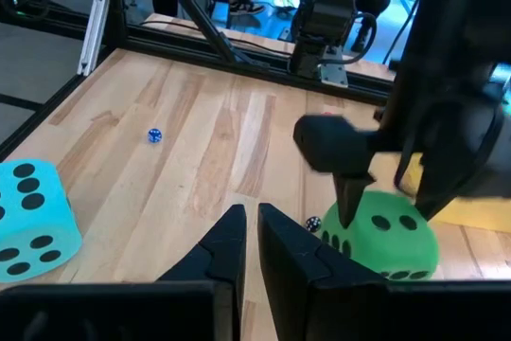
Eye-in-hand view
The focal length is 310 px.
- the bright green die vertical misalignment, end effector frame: down: 9.3 centimetres
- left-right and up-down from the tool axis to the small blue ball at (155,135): left: 11.3 centimetres, down: 5.3 centimetres
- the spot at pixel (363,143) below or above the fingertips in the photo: above
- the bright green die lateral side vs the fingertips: right
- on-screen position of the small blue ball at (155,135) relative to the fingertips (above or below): above
